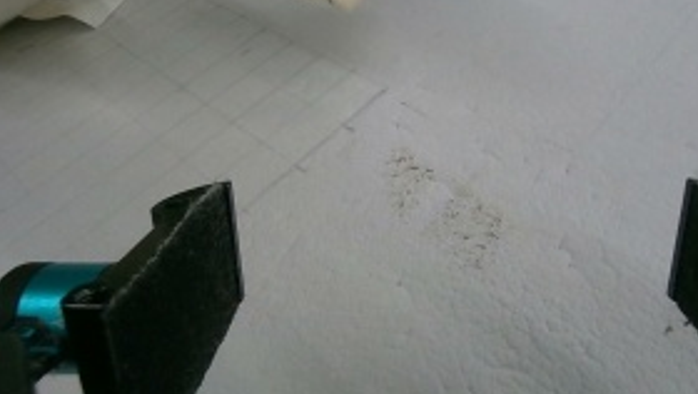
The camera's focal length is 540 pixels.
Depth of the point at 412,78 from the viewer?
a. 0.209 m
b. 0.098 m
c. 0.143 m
a
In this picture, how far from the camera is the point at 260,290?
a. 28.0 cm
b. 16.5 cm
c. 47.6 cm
b
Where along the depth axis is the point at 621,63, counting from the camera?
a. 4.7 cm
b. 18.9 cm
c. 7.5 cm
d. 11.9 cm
b
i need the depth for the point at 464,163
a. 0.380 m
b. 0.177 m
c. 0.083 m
b
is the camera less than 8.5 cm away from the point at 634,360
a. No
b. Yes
a
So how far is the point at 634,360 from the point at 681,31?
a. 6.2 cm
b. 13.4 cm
b
